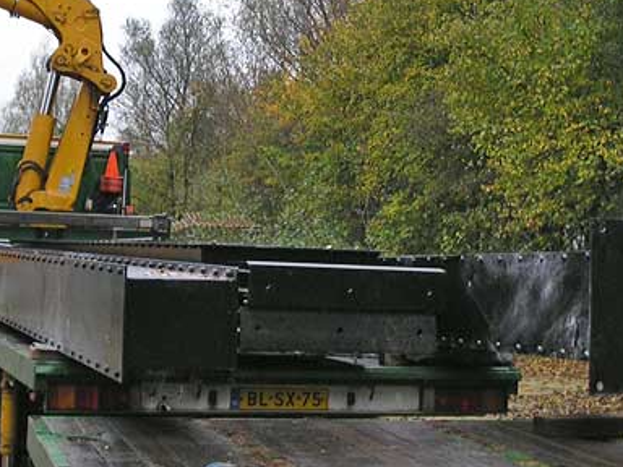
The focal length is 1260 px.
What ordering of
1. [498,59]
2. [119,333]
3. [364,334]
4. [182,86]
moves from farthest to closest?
[182,86] → [498,59] → [364,334] → [119,333]

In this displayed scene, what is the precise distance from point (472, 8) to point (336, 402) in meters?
22.1

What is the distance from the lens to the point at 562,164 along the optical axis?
18.2 m

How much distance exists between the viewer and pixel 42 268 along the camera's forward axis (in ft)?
20.7

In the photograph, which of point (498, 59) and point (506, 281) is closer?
point (506, 281)

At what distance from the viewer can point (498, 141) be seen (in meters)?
20.0

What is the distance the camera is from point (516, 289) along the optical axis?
5011 mm

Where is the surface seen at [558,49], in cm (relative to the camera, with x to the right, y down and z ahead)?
(365, -272, 1880)

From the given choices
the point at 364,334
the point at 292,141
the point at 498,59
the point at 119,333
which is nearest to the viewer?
the point at 119,333

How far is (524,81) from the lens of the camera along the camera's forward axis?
1920cm

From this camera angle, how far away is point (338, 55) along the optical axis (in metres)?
29.8

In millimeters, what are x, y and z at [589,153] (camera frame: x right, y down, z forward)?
(3999, -1154, 18307)

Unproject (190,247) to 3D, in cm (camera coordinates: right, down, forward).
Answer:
(-57, 7, 593)

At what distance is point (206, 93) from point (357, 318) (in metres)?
42.9

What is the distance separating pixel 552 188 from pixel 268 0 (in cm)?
2206

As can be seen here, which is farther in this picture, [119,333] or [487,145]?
[487,145]

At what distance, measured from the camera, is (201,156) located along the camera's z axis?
1875 inches

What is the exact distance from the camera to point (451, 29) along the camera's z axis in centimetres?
2237

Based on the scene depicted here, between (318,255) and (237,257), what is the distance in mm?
380

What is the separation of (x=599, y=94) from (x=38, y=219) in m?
10.1

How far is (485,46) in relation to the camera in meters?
20.2

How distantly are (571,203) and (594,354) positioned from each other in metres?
15.3

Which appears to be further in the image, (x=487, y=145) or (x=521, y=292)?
(x=487, y=145)
